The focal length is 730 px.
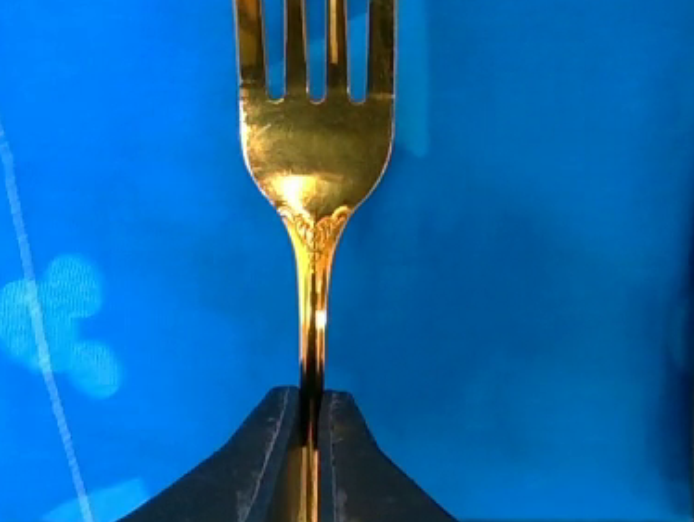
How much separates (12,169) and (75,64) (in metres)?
0.028

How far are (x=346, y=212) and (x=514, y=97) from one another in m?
0.041

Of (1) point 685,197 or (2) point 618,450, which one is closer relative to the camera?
(1) point 685,197

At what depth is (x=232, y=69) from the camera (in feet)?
0.472

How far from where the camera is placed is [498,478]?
17.4cm

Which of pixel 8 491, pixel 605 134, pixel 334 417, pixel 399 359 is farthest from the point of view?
pixel 8 491

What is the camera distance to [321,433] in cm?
11.5

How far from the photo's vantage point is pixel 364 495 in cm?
8.7

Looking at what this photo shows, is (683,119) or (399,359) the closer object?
(683,119)

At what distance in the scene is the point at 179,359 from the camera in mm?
169

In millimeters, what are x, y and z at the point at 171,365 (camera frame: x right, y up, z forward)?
(-41, -25, 170)

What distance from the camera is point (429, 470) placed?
0.175m

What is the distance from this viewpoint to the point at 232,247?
0.157m

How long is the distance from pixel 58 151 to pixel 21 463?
0.284 ft

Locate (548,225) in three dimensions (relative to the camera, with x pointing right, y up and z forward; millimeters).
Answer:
(41, 7, 150)

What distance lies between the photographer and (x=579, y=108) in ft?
0.463

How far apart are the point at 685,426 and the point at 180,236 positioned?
0.122m

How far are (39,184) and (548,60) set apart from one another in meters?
0.107

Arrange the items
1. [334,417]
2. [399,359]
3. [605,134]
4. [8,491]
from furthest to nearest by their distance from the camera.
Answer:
[8,491] → [399,359] → [605,134] → [334,417]

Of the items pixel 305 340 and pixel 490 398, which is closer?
pixel 305 340

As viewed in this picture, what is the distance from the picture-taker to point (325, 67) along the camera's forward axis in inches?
4.94

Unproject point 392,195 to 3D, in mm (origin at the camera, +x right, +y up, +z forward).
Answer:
(9, 13, 151)

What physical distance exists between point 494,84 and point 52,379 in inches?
4.82
